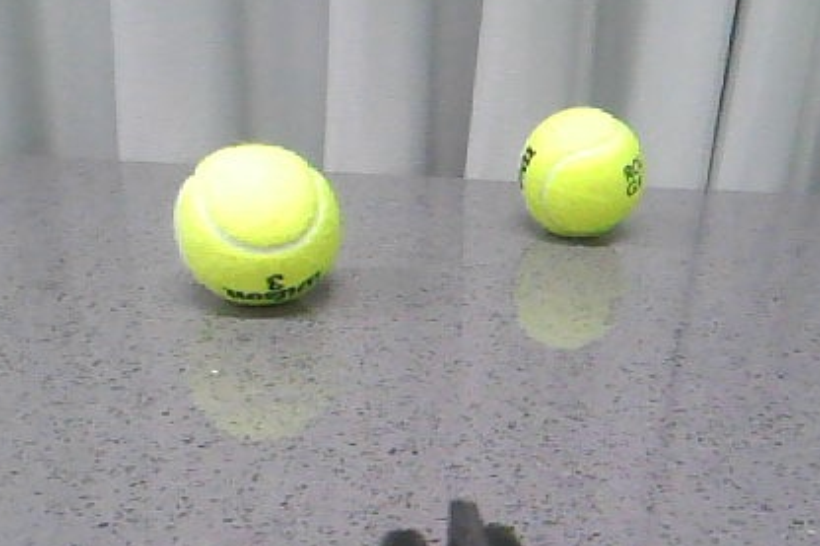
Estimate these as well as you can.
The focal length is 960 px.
- Give me the range from the camera to the ball @ (x=255, y=209).
- About 14.8 in
- What would you say the width of the ball @ (x=255, y=209) is?
- About 2.6 in
